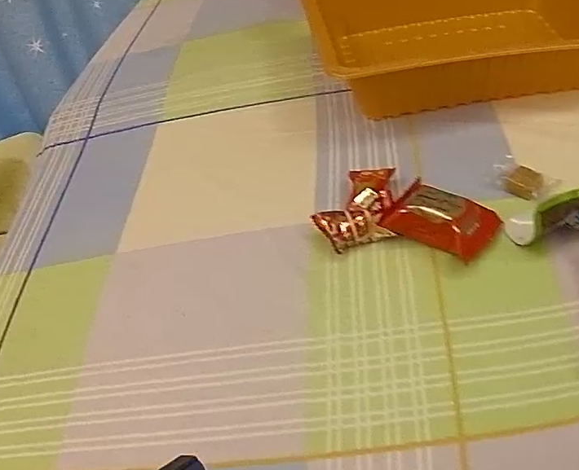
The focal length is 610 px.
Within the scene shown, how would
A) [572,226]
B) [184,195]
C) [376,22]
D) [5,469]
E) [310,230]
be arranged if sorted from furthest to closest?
[376,22] → [184,195] → [310,230] → [572,226] → [5,469]

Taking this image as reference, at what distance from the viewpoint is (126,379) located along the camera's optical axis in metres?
0.352

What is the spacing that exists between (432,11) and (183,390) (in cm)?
46.5

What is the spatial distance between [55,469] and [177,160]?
0.279 meters

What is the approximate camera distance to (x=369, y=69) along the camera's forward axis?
0.437m

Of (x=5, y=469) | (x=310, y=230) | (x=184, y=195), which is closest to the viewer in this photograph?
(x=5, y=469)

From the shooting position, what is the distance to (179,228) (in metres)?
0.445

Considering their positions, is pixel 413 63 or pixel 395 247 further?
pixel 413 63

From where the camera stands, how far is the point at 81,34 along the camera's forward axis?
3.375 ft

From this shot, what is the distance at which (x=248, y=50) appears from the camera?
646mm

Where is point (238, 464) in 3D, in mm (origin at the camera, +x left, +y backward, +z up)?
(29, -295, -115)

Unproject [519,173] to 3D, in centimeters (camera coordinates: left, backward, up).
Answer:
(-15.8, -40.1, 4.6)

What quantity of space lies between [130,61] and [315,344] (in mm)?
488

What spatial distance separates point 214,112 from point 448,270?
292mm

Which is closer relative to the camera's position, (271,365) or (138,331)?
(271,365)

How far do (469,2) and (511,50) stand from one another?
0.198m

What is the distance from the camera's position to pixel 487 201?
0.402m

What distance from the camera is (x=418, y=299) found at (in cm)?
35.1

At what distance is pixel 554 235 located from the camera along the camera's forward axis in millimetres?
366

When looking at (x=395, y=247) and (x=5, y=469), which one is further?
(x=395, y=247)

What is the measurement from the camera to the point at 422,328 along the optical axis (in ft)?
1.099

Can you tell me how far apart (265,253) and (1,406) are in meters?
0.205

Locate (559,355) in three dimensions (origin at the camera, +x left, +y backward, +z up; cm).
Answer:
(-14.5, -30.1, -6.4)
